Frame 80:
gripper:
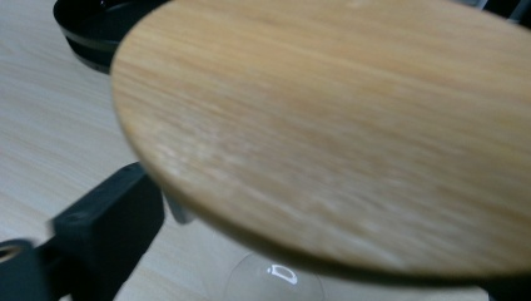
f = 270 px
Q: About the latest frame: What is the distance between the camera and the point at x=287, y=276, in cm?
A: Close to 16.7 cm.
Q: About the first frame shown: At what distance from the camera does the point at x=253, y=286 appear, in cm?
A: Looks like 16.3 cm.
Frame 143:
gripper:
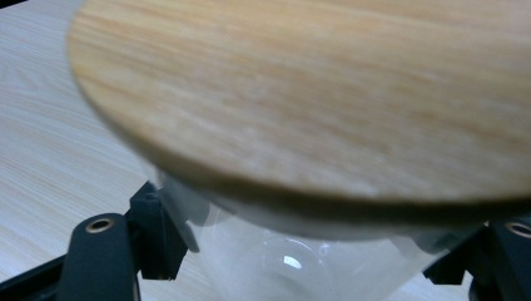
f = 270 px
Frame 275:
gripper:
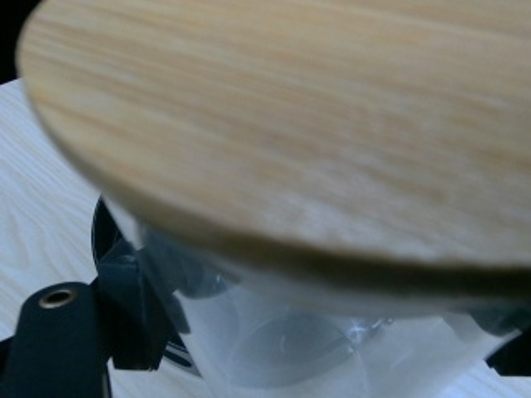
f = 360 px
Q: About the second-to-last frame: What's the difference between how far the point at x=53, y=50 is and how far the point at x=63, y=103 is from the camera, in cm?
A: Around 8.3 cm, I think.
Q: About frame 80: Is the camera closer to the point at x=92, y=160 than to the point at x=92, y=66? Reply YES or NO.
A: YES.
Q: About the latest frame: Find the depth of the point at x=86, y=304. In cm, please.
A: Roughly 6.5 cm from the viewpoint.
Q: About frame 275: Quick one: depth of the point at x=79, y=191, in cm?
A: 33.8 cm or so.
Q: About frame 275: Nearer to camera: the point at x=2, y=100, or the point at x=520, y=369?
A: The point at x=520, y=369, it seems.
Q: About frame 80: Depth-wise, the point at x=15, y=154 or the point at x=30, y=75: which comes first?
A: The point at x=15, y=154 is nearer the lens.
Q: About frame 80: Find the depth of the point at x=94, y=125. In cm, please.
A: Estimated at 24.6 cm.
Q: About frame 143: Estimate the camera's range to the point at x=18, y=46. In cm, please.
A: The point at x=18, y=46 sits about 40.0 cm away.
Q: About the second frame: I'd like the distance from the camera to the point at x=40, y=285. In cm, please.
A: It's roughly 5.9 cm from the lens.
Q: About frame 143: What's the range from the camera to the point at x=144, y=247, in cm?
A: The camera is 7.4 cm from the point at x=144, y=247.
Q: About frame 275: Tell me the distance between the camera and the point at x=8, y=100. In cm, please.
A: Estimated at 44.3 cm.
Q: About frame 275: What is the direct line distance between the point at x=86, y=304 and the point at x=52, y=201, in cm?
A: Around 31.0 cm.
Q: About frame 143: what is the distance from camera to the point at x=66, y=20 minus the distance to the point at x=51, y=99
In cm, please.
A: The point at x=66, y=20 sits 15.0 cm further back.
